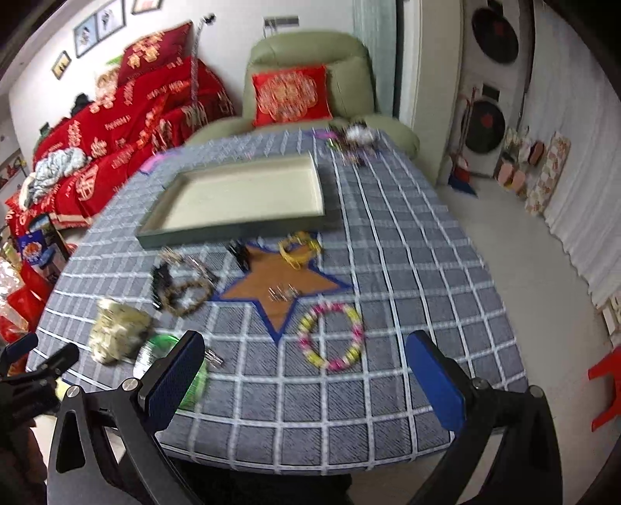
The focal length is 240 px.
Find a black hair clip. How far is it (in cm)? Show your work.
Position in the image: (236, 248)
Edges: (231, 241), (250, 268)
Apparent span = √((250 − 231)² + (268 − 241)²) = 33 px
True span ≈ 4.2 cm
Depth = focal length × true span / apparent span = 240 × 4.2 / 33 = 30.5 cm
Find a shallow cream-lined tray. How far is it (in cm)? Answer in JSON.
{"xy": [268, 197], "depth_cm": 38.7}
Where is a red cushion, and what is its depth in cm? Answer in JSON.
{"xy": [290, 95], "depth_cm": 99.4}
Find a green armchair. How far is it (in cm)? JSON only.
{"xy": [346, 74], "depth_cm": 102.3}
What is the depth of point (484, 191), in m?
1.450
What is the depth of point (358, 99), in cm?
108.3
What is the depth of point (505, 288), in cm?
88.8
